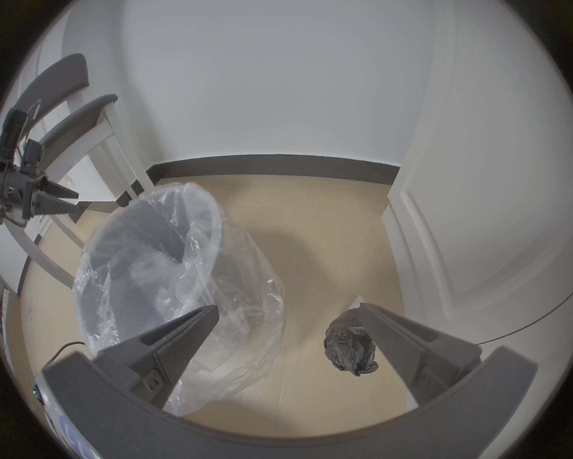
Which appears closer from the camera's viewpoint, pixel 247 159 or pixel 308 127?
pixel 308 127

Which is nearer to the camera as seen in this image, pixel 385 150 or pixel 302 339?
pixel 302 339

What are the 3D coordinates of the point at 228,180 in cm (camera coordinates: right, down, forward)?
(-25.6, -21.6, 62.9)

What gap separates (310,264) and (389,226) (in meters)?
0.263

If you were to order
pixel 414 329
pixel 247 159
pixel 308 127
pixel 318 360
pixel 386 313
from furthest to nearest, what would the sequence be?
pixel 247 159
pixel 308 127
pixel 318 360
pixel 386 313
pixel 414 329

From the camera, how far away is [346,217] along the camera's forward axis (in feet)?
1.542

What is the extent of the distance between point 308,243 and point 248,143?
0.443 meters

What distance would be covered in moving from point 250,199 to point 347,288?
1.387 feet

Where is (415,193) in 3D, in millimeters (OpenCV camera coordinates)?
(275, -79, 267)

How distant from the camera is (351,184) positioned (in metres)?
0.581

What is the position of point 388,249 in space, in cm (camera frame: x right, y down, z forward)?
(28.8, 5.4, 38.8)

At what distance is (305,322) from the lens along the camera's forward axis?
291mm

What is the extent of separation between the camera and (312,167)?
0.582 meters

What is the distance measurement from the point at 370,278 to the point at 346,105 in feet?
1.691

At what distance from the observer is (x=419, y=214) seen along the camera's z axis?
25.4 centimetres

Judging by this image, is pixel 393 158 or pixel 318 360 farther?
pixel 393 158

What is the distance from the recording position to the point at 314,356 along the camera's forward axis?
0.807 feet

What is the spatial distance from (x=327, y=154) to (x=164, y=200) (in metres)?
0.539

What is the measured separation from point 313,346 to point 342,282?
0.155 meters

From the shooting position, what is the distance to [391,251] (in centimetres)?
38.3

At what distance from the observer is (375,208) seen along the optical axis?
49.2 cm

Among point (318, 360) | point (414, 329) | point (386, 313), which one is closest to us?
point (414, 329)

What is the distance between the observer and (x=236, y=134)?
51.4 centimetres
